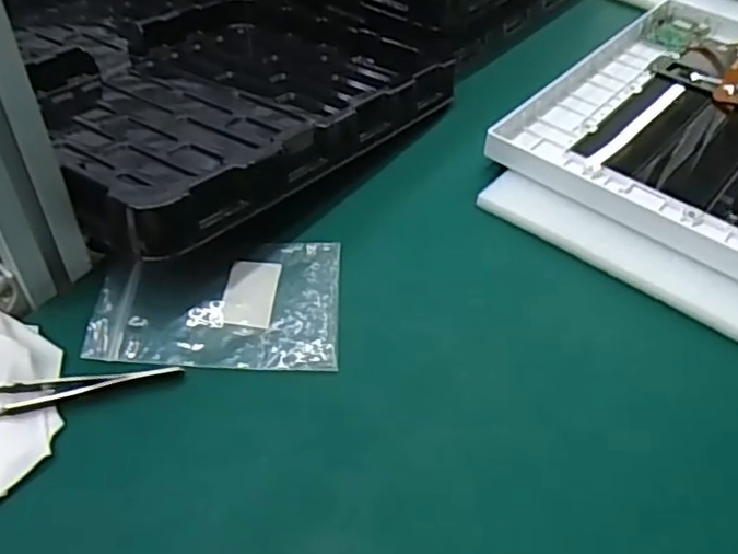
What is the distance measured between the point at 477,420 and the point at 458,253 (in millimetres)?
119

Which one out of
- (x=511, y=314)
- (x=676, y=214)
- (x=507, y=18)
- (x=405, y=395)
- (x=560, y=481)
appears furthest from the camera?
(x=507, y=18)

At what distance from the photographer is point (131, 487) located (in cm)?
30.6

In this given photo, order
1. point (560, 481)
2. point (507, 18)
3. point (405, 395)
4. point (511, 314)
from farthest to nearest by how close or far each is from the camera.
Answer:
point (507, 18) → point (511, 314) → point (405, 395) → point (560, 481)

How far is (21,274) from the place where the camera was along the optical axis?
35.5cm

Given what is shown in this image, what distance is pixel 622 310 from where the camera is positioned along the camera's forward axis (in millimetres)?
397

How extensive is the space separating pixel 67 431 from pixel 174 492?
64 mm

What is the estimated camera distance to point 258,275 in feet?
1.327

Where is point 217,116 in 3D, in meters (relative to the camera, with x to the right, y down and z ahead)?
(-0.107, -0.113, 0.482)

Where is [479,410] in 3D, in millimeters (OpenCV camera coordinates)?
(55, 67, 347)

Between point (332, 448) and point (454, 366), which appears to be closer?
point (332, 448)

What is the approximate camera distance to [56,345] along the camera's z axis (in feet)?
1.165

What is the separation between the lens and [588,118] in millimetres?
515

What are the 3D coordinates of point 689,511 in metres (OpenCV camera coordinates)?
(0.140, 0.103, 0.305)

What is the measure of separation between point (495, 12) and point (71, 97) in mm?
351

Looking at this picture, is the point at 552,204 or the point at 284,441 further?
the point at 552,204

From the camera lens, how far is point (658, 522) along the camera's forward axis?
0.995 feet

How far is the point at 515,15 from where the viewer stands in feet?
2.021

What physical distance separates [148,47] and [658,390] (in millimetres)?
463

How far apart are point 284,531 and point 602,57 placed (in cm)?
46.2

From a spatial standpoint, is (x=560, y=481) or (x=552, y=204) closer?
(x=560, y=481)

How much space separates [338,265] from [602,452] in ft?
0.581

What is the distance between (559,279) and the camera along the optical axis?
0.415 meters
